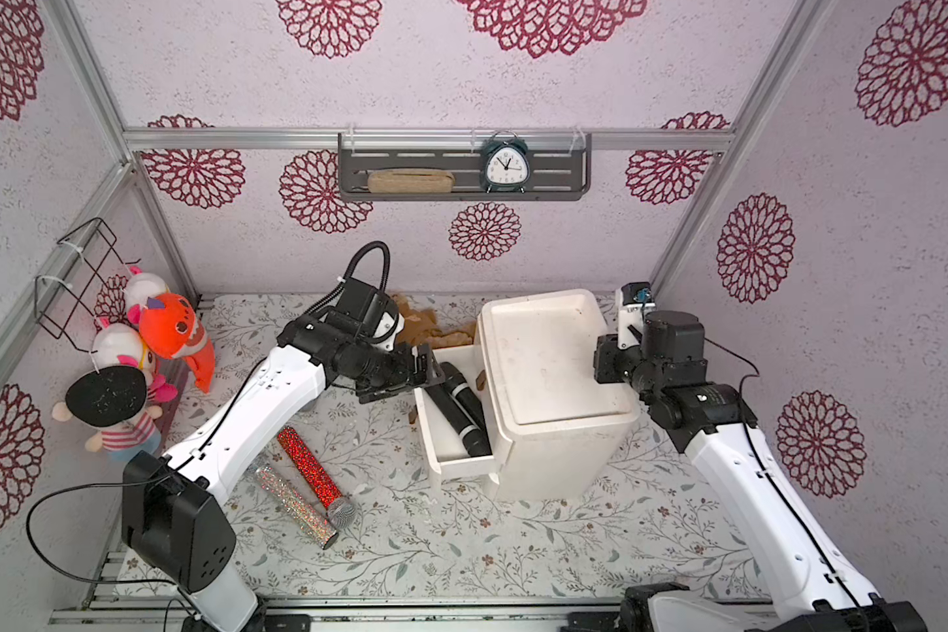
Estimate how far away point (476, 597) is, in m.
0.81
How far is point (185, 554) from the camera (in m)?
0.44
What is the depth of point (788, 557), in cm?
42.6
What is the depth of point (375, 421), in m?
1.01
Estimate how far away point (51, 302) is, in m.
0.73
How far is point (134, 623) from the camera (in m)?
0.79
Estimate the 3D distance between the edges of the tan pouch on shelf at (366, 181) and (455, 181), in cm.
16.6
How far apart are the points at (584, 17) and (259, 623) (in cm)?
105.9
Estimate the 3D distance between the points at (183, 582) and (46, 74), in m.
0.80
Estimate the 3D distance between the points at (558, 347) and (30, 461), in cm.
85.3
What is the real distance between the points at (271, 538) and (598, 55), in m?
1.02
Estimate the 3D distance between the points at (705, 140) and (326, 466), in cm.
98.0
